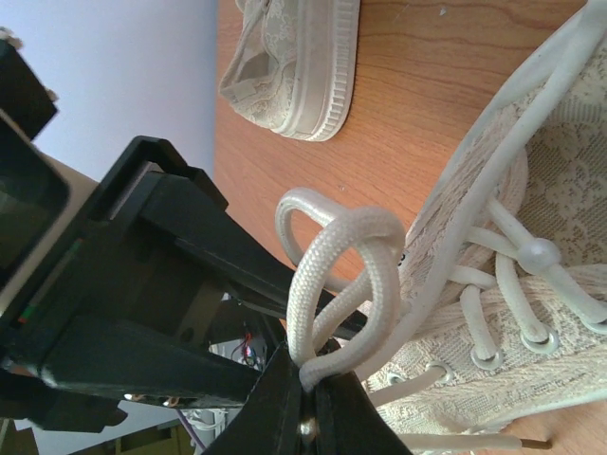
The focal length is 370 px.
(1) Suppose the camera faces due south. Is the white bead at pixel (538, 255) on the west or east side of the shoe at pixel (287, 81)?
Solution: west
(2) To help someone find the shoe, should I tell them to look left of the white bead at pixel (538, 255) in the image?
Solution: yes
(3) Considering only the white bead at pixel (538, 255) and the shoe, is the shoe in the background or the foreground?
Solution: the background
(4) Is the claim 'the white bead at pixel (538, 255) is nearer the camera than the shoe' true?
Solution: yes
